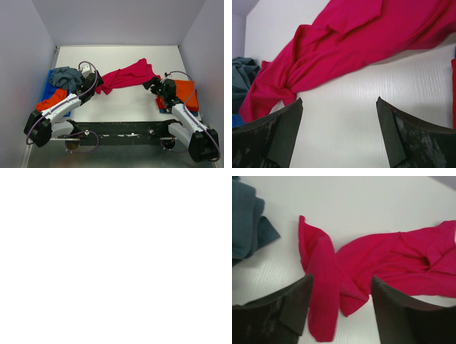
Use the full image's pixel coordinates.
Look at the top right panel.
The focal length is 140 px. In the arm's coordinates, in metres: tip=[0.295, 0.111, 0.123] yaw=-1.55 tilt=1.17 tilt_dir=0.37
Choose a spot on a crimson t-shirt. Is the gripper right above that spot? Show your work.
Crimson t-shirt: at (347, 45)
Going straight down, the gripper lands at: (380, 104)
Offset right in the picture ≈ -0.049 m
Offset up in the picture ≈ 0.110 m
Picture right, in the arm's axes = (cos(yaw), sin(yaw)) = (cos(-1.55), sin(-1.55)) = (0.021, -1.000)
Picture up, in the arm's axes = (-sin(yaw), cos(yaw)) = (1.000, 0.021)
Move = offset right * picture right + offset up * picture up = -0.049 * (0.021, -1.000) + 0.110 * (1.000, 0.021) = (0.109, 0.051) m
New position = tip + move = (0.295, 0.111) + (0.109, 0.051) = (0.404, 0.162) m
Length of the move = sqrt(0.109^2 + 0.051^2) = 0.120 m
Lined up (within 0.02 m)? 0.120 >= 0.02, so no
